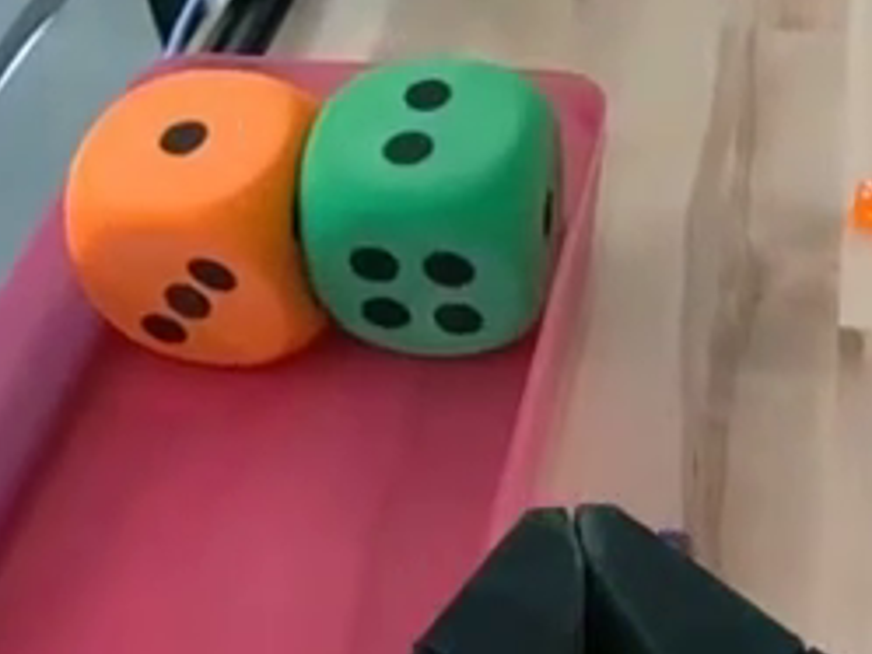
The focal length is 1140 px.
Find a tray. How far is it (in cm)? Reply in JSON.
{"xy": [162, 543], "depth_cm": 38.1}
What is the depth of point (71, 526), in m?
0.390
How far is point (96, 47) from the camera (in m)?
2.102
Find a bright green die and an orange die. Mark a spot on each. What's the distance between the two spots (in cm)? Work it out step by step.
Bright green die: pixel (436, 148), depth ≈ 36.7 cm
Orange die: pixel (187, 162), depth ≈ 37.7 cm
Difference in the image plane ≈ 8.3 cm
Depth difference = 37.7 - 36.7 = 1.0 cm
Total distance = √(difference in the image plane² + depth difference²) = √(8.3² + 1.0²) = 8.4 cm
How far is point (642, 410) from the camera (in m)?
0.390
